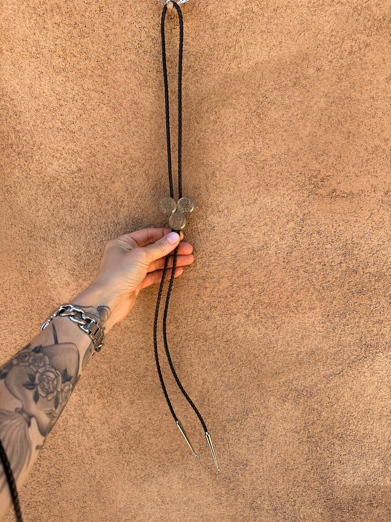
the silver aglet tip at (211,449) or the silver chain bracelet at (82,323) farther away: silver aglet tip
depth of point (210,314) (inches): 20.7
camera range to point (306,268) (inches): 20.0
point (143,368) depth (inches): 21.4
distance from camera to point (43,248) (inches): 20.6
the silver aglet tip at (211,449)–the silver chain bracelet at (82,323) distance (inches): 9.2
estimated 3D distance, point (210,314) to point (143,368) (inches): 4.7
